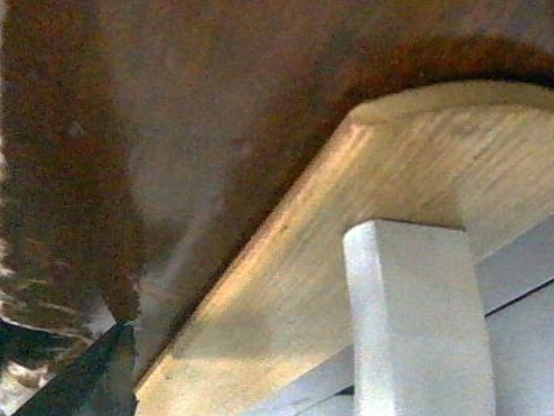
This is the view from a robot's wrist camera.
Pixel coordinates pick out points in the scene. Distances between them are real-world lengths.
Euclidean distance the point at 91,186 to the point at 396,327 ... 0.03 metres
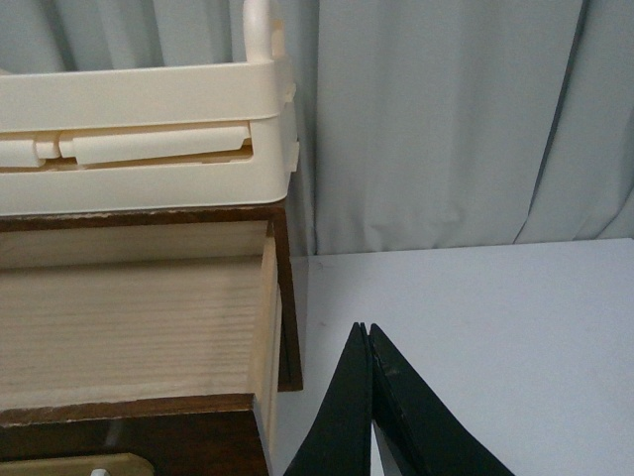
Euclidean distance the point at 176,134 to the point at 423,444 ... 0.26 metres
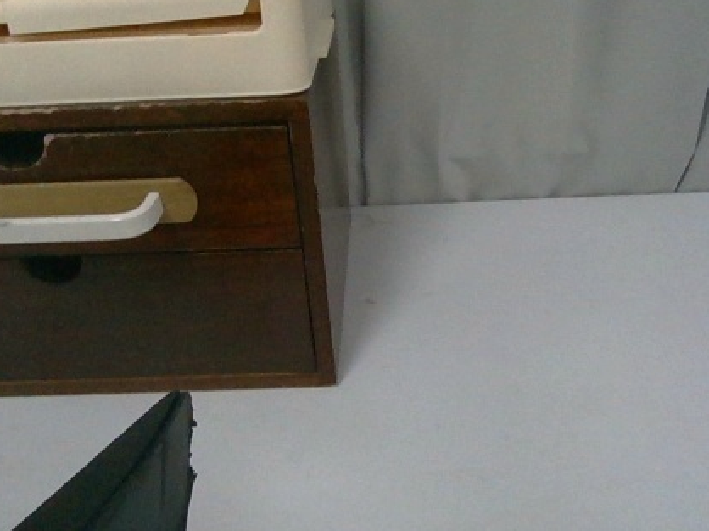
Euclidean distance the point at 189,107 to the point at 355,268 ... 0.27 metres
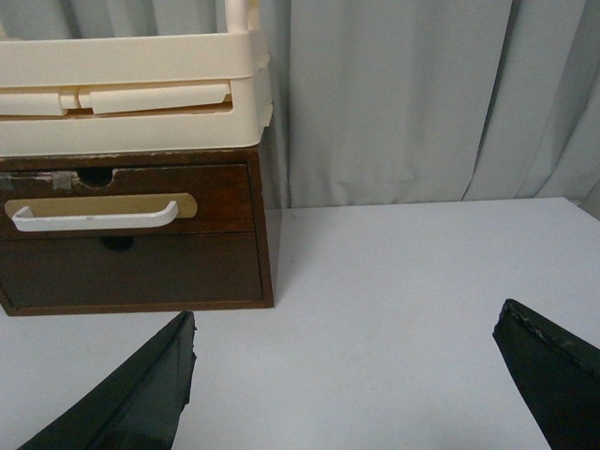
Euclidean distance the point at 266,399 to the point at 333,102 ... 0.45 metres
